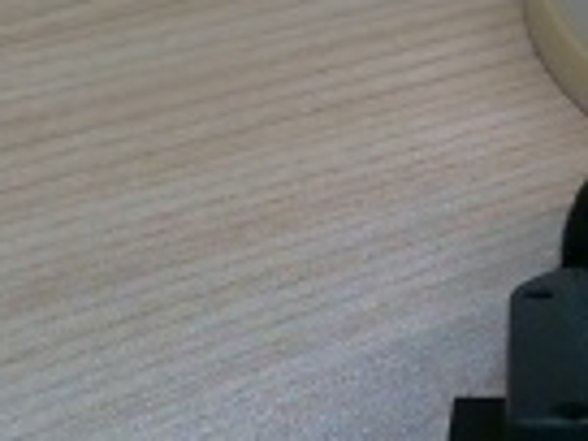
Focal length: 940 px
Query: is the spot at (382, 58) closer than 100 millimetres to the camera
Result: No.
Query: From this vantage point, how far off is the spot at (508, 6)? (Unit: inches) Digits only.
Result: 6.2
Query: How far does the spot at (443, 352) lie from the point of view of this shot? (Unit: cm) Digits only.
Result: 11.8
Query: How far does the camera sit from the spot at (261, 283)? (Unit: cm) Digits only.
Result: 12.3
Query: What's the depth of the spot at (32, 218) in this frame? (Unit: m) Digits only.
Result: 0.128
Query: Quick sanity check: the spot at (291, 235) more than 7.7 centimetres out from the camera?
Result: Yes.
